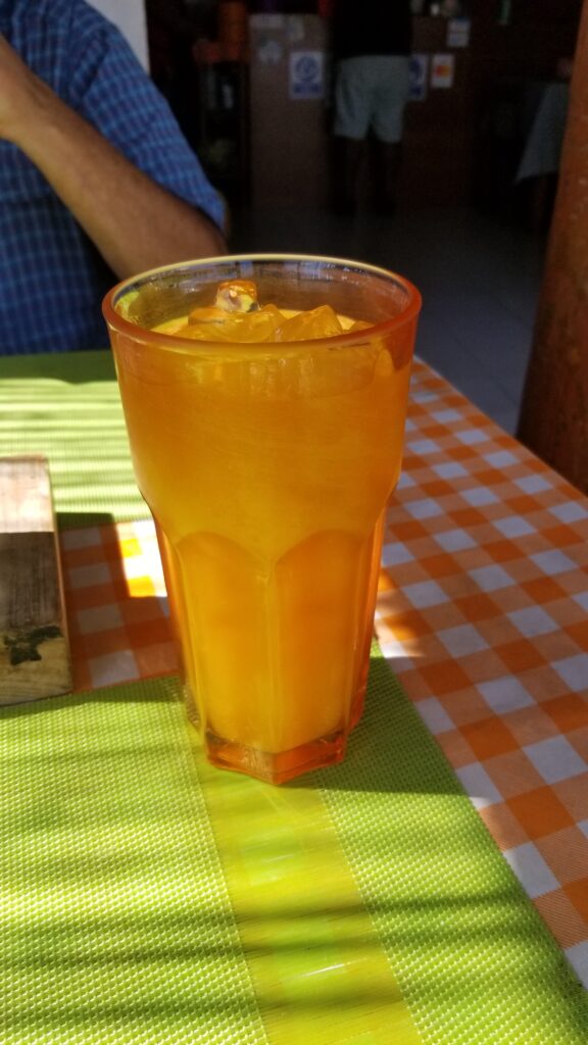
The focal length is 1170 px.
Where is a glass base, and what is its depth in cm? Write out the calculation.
Location: (276, 760)
Endpoints: (208, 757), (344, 754)
Size in the image = √((344 - 208)² + (757 - 754)²) = 136 px
Actual size ≈ 4.3 cm
Depth = focal length × actual size / size in the image = 1170 × 4.3 / 136 = 37.0 cm
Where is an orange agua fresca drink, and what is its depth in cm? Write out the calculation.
Location: (267, 485)
Endpoints: (259, 259), (281, 782)
Size in the image = √((281 - 259)² + (782 - 259)²) = 523 px
Actual size ≈ 15.9 cm
Depth = focal length × actual size / size in the image = 1170 × 15.9 / 523 = 35.6 cm
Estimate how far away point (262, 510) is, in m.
0.34
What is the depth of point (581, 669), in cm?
39.9
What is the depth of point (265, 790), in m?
0.36
